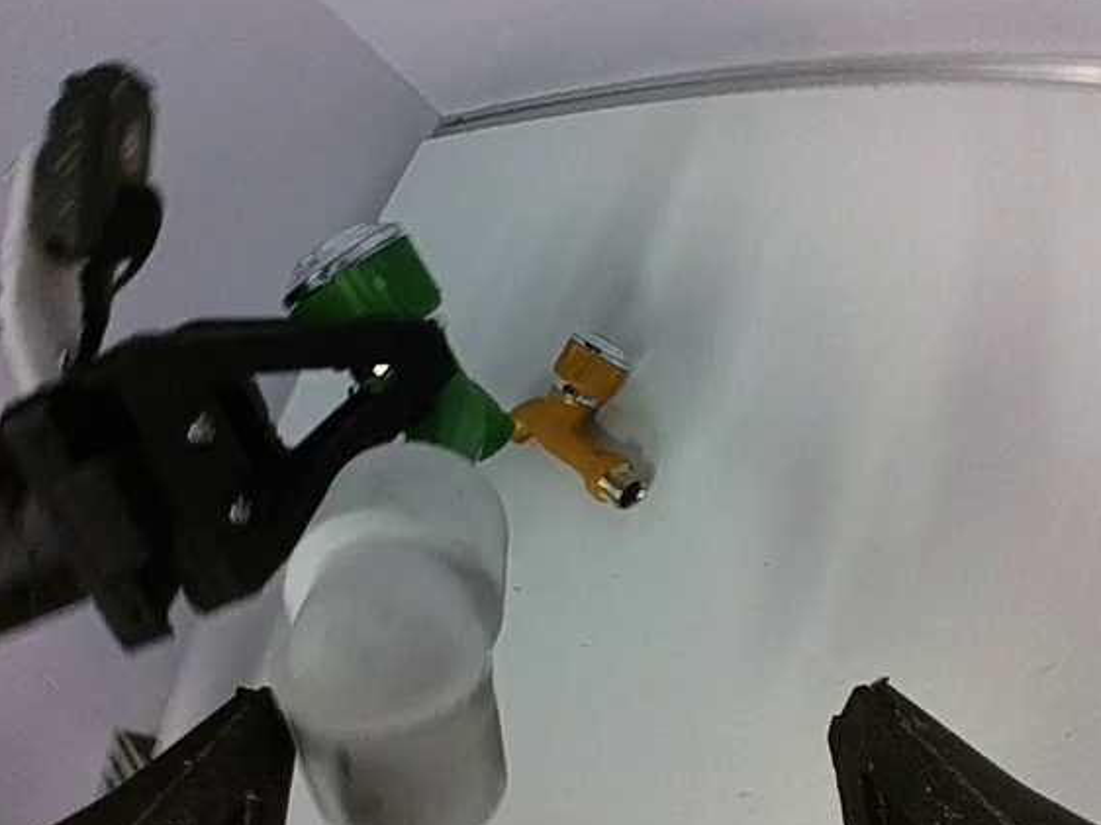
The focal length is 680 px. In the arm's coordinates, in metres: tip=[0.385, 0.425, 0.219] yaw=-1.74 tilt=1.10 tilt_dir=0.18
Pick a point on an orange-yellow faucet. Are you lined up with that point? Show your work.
Orange-yellow faucet: pixel (590, 367)
Spot straight below the gripper: (849, 726)
Offset right in the picture ≈ -0.103 m
Offset up in the picture ≈ 0.200 m
Picture right, in the arm's axes = (cos(yaw), sin(yaw)) = (cos(-1.74), sin(-1.74)) = (-0.168, -0.986)
Picture up, in the arm's axes = (-sin(yaw), cos(yaw)) = (0.986, -0.168)
Move = offset right · picture right + offset up · picture up = -0.103 · (-0.168, -0.986) + 0.200 · (0.986, -0.168) = (0.215, 0.068) m
New position = tip + move = (0.385, 0.425) + (0.215, 0.068) = (0.600, 0.493) m
Length of the move = √(0.215² + 0.068²) = 0.225 m
Lined up (within 0.02 m)? 0.225 ≥ 0.02, so no
